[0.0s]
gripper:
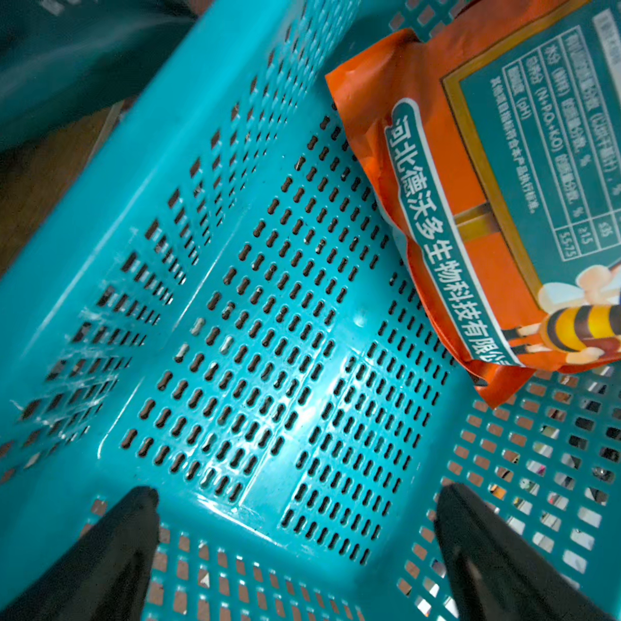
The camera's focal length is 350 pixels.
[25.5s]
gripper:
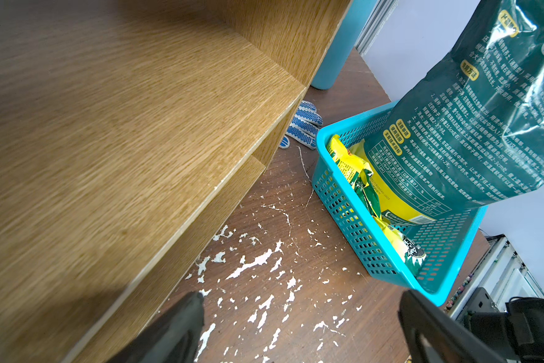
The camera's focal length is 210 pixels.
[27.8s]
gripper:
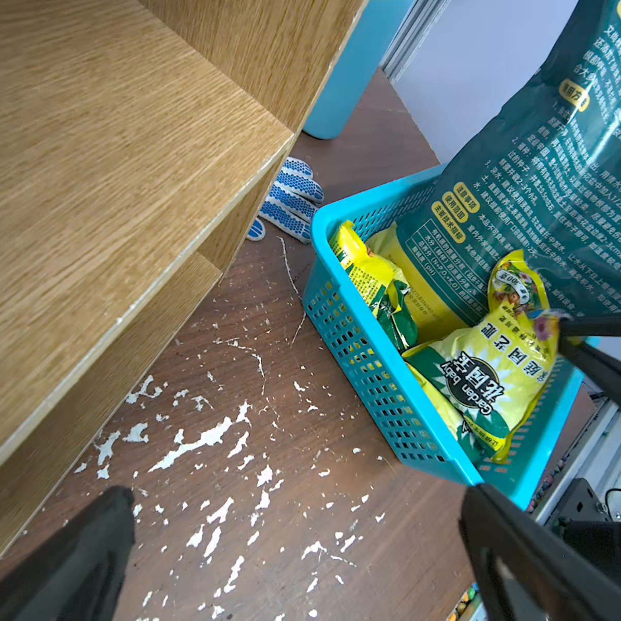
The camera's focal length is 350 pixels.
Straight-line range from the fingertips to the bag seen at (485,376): 9.6 inches.
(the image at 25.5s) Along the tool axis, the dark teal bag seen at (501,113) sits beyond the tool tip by 7.3 inches.
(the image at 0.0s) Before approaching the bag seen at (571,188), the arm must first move 4.1 inches right and 2.6 inches up.
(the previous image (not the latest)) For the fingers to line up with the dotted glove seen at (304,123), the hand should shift 0.5 inches right.
